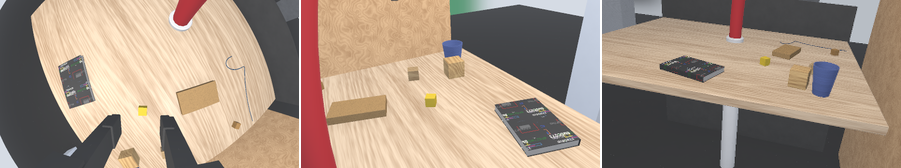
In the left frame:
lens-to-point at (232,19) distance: 41.1 cm
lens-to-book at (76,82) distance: 41.3 cm
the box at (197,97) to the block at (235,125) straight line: 23.8 cm
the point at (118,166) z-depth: 45.3 cm
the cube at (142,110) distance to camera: 40.7 cm
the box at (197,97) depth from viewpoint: 40.9 cm
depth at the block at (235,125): 41.2 cm
